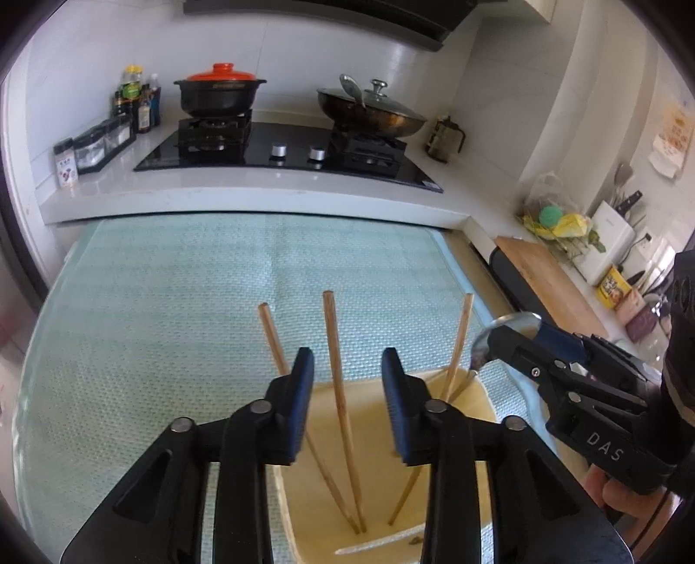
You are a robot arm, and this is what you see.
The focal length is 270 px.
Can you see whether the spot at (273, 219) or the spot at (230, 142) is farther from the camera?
The spot at (230, 142).

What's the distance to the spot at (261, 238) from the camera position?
43.1 cm.

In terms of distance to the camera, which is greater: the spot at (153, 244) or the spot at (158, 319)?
The spot at (153, 244).

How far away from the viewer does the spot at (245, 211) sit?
46.8 cm.

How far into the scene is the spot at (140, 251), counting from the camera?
34.3 cm.

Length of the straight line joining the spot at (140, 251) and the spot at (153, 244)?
2.6 cm.

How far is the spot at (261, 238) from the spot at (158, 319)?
21.7 cm.

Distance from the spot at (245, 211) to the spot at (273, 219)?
5.9 cm.

